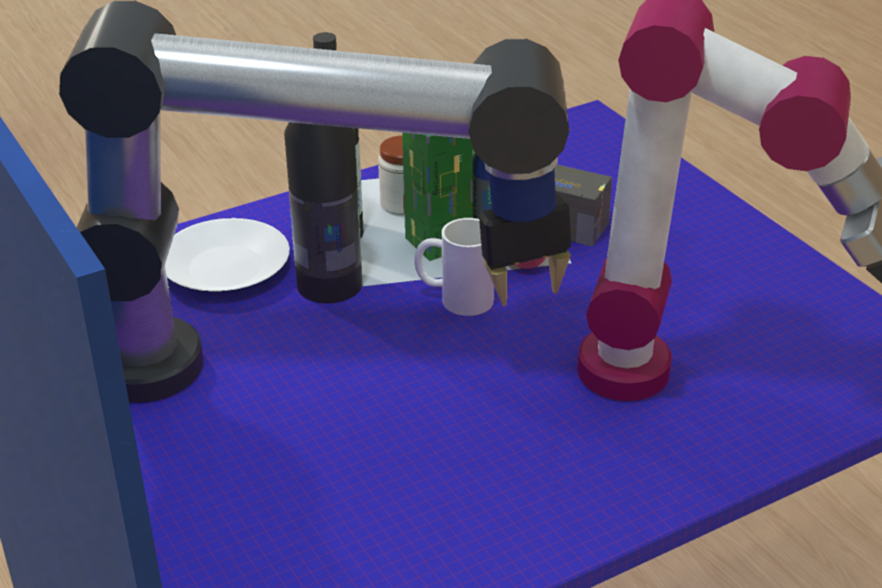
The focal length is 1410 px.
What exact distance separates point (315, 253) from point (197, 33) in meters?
2.67

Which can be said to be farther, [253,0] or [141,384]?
[253,0]

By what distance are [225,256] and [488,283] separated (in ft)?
1.25

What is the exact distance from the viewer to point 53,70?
13.452 feet

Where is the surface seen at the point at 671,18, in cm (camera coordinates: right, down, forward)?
(23.2, -27.7, 141.7)

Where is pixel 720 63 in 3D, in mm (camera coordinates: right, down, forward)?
(284, -233, 1426)

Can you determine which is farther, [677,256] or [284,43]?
[284,43]

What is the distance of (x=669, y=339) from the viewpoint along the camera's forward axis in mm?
1778

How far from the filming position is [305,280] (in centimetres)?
183.9

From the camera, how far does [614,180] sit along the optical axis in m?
2.10

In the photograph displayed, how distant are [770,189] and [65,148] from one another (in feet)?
6.02

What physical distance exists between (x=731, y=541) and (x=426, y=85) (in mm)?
1350

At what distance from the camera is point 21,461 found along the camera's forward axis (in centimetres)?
157.7

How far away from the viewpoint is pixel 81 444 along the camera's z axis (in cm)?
115.5

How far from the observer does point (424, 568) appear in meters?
1.46

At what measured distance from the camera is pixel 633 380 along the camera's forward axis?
1.66 metres

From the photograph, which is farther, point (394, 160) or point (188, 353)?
point (394, 160)
